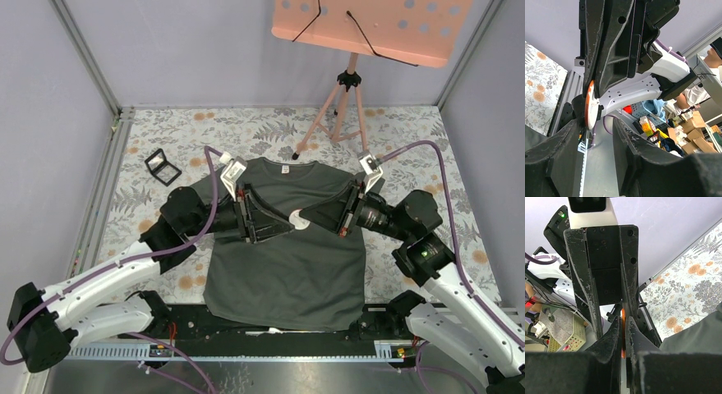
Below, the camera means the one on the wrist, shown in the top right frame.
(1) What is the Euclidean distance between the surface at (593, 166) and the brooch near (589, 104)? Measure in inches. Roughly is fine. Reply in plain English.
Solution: Straight-line distance, the surface at (593, 166) to the brooch near (589, 104): 18 in.
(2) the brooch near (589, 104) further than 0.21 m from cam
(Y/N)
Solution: N
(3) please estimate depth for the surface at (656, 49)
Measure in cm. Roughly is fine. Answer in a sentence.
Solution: The camera sees the surface at (656, 49) at a depth of 36 cm.
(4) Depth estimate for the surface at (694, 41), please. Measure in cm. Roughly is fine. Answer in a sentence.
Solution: Seen from the camera, the surface at (694, 41) lies at a depth of 75 cm.
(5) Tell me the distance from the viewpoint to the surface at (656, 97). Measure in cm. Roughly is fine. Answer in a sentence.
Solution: Seen from the camera, the surface at (656, 97) lies at a depth of 55 cm.
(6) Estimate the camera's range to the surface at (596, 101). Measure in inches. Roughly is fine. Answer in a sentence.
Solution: The range from the camera to the surface at (596, 101) is 6 in.
